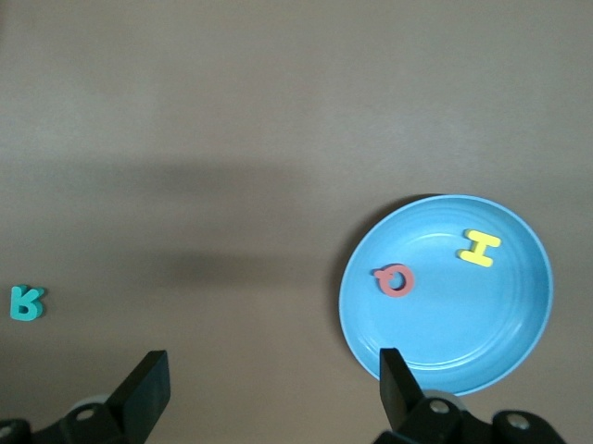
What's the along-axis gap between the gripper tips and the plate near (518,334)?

169 mm

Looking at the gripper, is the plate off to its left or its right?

Right

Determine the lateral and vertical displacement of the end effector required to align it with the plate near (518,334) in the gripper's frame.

224 mm right; 68 mm down

